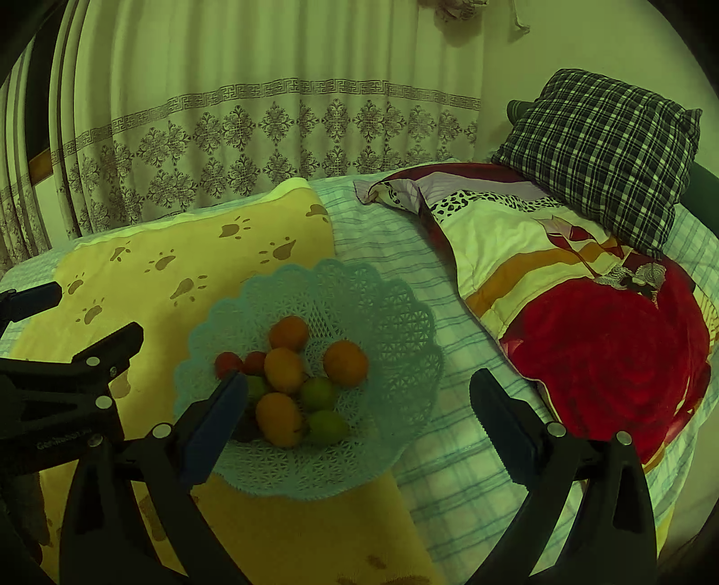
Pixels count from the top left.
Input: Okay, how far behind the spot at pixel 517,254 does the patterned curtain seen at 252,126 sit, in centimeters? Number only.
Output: 42.2
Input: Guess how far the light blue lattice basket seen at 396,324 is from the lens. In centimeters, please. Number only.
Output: 23.2
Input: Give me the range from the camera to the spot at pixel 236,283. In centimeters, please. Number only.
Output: 33.3
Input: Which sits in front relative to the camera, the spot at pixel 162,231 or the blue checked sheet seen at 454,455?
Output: blue checked sheet seen at 454,455
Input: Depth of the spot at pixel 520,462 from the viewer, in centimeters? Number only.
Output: 6.1
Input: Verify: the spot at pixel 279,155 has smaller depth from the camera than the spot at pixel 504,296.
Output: no
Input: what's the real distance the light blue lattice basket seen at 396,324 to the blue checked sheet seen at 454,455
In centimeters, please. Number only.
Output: 11.9
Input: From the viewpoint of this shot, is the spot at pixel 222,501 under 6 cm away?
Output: no
